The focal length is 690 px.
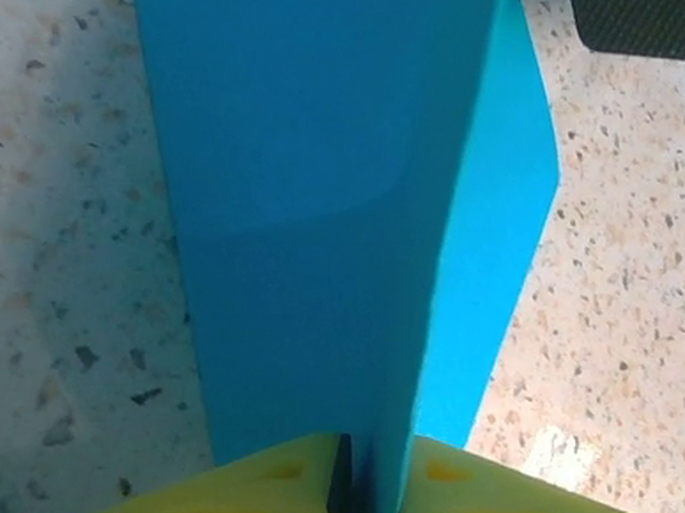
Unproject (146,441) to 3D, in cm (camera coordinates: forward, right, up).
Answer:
(9.8, -2.7, -2.6)

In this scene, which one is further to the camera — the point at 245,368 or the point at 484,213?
the point at 484,213

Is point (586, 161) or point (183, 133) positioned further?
point (586, 161)

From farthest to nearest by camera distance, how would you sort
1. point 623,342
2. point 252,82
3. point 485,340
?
point 623,342 → point 485,340 → point 252,82

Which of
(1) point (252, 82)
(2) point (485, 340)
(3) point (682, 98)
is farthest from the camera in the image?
(3) point (682, 98)

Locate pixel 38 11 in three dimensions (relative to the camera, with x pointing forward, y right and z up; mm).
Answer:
(95, -43, 34)

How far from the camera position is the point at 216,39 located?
3.66 inches

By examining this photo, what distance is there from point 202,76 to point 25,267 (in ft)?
0.113

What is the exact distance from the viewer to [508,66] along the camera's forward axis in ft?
0.502

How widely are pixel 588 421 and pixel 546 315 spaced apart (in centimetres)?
2.7

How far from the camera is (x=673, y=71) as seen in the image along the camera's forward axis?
0.198 metres

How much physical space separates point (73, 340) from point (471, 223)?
8.0cm

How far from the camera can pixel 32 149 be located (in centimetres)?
9.3

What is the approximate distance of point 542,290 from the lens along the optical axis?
15.1 centimetres

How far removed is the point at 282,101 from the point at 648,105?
0.135 m

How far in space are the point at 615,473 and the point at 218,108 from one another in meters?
0.123

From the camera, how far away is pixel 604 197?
16.9 centimetres

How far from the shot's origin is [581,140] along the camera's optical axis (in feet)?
0.546

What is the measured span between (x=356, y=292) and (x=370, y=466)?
0.071 feet

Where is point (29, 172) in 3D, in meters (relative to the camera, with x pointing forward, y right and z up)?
(0.092, -0.042, 0.011)

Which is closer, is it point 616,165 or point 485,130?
point 485,130

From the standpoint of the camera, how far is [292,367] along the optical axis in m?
0.094

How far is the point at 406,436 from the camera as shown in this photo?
73mm
